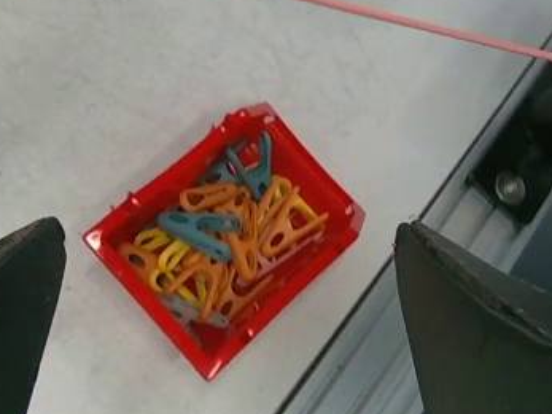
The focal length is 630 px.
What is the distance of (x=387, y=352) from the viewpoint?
1.657 ft

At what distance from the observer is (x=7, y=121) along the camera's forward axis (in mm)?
461

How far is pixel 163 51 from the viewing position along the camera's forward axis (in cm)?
50.8

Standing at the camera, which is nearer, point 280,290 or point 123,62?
point 280,290

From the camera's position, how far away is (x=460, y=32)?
585 mm

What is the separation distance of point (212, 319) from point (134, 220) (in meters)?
0.09

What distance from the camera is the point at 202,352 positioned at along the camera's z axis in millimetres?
388

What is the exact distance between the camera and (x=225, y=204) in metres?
0.47

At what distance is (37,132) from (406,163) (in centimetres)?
30.6

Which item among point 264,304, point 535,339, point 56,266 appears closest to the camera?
point 535,339

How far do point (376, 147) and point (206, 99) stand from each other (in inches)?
5.99

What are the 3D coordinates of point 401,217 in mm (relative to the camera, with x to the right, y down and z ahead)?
(105, 8, 533)

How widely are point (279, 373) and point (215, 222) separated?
0.13 meters

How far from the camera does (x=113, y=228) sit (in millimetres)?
390

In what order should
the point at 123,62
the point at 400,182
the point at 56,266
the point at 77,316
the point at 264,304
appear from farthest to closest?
1. the point at 400,182
2. the point at 123,62
3. the point at 77,316
4. the point at 264,304
5. the point at 56,266

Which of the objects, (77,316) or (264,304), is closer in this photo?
(264,304)

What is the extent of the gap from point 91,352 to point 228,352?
11.4 centimetres

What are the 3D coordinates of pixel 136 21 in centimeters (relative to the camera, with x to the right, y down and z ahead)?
(-11.7, -15.4, 50.7)

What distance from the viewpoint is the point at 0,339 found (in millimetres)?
113

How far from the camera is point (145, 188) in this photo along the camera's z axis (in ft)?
1.31

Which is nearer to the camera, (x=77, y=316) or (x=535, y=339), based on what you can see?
(x=535, y=339)

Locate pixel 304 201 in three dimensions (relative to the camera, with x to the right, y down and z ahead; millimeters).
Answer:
(22, -5, 489)

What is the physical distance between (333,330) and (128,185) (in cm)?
19.4
